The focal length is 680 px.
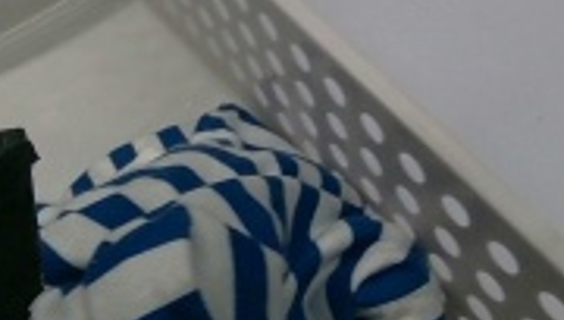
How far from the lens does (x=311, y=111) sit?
204 millimetres

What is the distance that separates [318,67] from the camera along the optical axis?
179 millimetres

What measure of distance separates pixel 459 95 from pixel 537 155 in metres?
0.037

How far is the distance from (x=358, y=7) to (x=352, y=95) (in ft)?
0.411

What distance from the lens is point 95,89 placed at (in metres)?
0.284

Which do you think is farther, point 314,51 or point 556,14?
point 556,14

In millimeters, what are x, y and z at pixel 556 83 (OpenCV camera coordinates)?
(104, -29, 250)

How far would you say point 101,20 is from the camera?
0.302 meters

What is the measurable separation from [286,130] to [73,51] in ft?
0.376

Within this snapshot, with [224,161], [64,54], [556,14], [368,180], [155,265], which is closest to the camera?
[155,265]

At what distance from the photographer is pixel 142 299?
115 mm

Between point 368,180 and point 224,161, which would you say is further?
point 368,180

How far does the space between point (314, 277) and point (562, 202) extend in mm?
108

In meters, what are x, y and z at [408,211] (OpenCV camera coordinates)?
(0.034, 0.014, 0.181)

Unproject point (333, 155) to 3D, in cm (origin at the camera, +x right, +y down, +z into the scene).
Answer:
(1.6, -0.2, 20.9)

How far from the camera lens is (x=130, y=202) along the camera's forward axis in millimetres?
147

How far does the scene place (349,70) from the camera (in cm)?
16.5

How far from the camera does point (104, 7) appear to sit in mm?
306

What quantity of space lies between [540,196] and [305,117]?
0.087 m

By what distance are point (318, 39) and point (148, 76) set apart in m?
0.129

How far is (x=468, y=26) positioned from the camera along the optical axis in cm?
27.1

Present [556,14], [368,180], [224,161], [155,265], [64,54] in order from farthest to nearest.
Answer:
[64,54] > [556,14] > [368,180] > [224,161] > [155,265]
